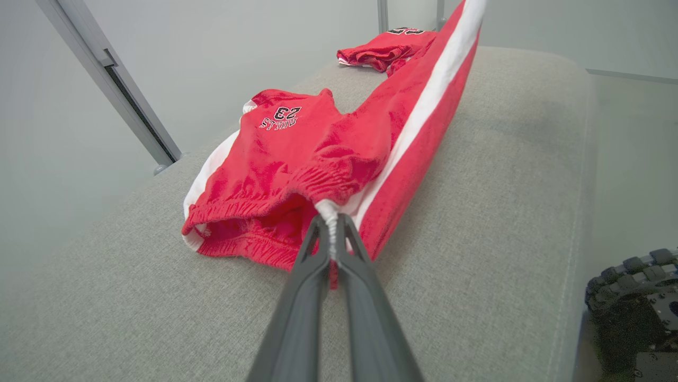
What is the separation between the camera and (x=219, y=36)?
2.126 ft

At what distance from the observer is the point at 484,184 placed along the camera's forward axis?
9.64 inches

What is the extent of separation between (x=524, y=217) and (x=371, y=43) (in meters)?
0.450

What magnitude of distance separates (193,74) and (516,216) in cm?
73.8

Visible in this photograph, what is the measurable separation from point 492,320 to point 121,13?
0.773 m

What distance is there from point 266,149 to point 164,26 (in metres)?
0.506

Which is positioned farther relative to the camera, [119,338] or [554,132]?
[554,132]

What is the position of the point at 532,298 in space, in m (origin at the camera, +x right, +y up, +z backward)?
(0.133, -0.065, -0.174)

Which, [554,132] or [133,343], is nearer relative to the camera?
[133,343]

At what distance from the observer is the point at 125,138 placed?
1.913 ft

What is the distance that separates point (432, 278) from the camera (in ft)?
0.628

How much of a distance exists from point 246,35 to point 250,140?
0.569 m

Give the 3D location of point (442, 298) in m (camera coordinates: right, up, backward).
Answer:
(0.073, -0.067, -0.181)

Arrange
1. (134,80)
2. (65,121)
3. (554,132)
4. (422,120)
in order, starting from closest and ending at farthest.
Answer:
1. (422,120)
2. (554,132)
3. (65,121)
4. (134,80)

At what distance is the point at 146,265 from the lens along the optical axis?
0.236 meters

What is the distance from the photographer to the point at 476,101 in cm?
34.0

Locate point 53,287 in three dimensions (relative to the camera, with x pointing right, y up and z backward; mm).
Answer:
(-289, -85, -248)

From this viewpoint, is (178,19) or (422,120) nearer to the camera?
(422,120)

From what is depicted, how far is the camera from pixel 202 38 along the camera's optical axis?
0.618 m

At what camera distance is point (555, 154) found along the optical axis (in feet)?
0.867

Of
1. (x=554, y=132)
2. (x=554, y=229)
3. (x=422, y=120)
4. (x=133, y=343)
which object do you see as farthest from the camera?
(x=554, y=132)

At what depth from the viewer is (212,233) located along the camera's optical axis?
0.226 m

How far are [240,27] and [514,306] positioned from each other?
2.721ft
